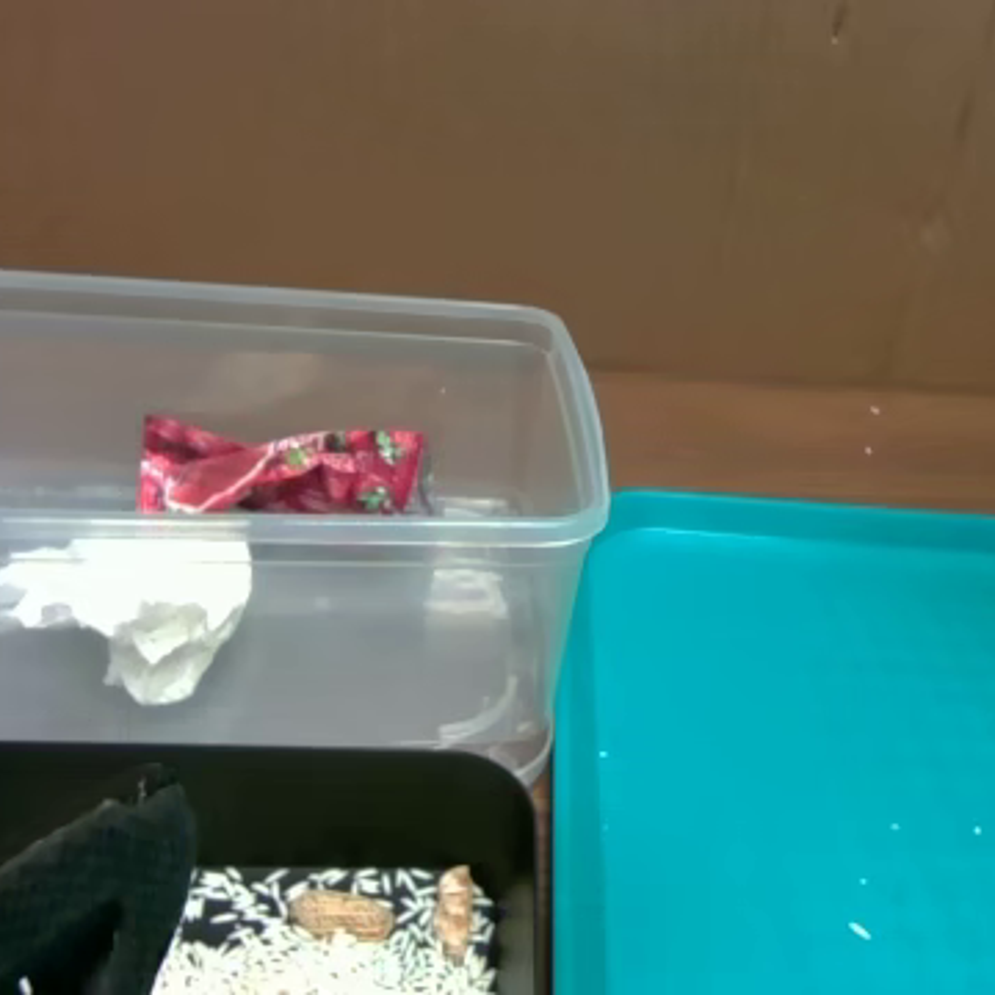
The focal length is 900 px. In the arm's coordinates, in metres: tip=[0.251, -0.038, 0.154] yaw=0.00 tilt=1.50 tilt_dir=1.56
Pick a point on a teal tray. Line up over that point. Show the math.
Teal tray: pixel (858, 675)
Going straight down, the gripper lands: below the picture
Gap right in the picture ≈ 0.121 m
Gap up in the picture ≈ 0.222 m
Picture right, in the arm's axes = (cos(yaw), sin(yaw)) = (cos(0.00), sin(0.00)) = (1.000, 0.000)
Picture up, in the arm's axes = (-sin(yaw), cos(yaw)) = (0.000, 1.000)
Move = gap right * picture right + gap up * picture up = 0.121 * (1.000, 0.000) + 0.222 * (0.000, 1.000) = (0.121, 0.222) m
Goal = tip + move = (0.251, -0.038) + (0.121, 0.222) = (0.372, 0.184) m
Distance to move = sqrt(0.121^2 + 0.222^2) = 0.253 m
Lined up before moving (within 0.02 m)? 0.253 >= 0.02, so no
